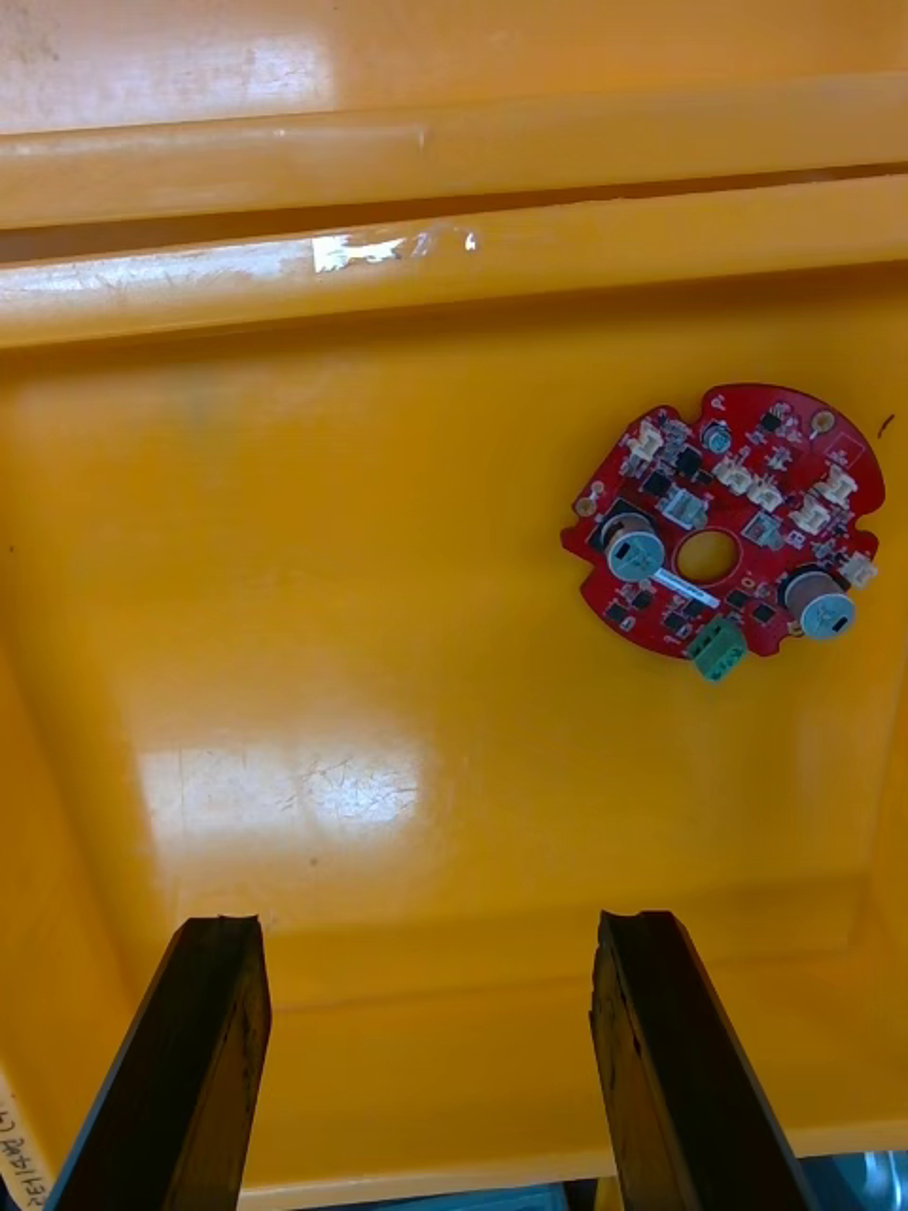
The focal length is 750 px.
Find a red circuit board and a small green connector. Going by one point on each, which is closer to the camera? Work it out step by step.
Red circuit board: at (793, 447), depth ≈ 21.0 cm
Small green connector: at (717, 649), depth ≈ 24.0 cm
Compare the depths: 21.0 < 24.0
Closer: red circuit board
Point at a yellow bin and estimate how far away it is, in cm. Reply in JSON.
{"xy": [301, 402], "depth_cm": 21.2}
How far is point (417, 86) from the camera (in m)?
0.185
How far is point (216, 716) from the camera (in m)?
0.251
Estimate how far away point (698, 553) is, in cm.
23.1
